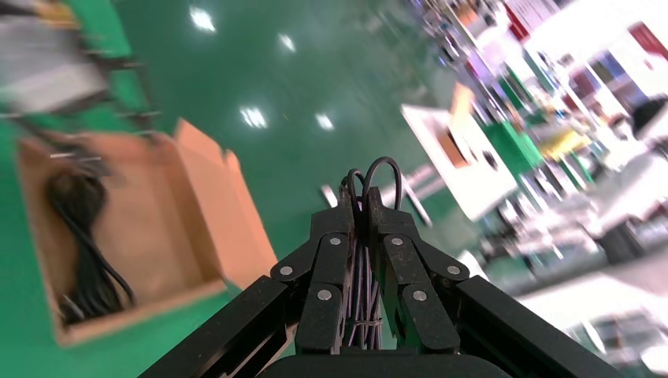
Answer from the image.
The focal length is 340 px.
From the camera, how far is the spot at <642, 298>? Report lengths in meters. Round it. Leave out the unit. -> 1.6
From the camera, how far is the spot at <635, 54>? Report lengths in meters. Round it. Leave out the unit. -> 3.4
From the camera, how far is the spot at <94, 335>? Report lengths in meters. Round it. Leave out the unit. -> 0.3
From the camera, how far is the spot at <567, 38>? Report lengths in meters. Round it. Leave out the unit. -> 3.7
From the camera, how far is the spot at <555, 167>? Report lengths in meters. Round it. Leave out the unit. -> 3.9
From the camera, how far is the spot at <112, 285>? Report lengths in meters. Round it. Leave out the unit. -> 0.4
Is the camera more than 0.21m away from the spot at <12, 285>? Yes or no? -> Yes.
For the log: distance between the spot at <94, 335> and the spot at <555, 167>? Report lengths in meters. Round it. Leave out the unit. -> 4.5
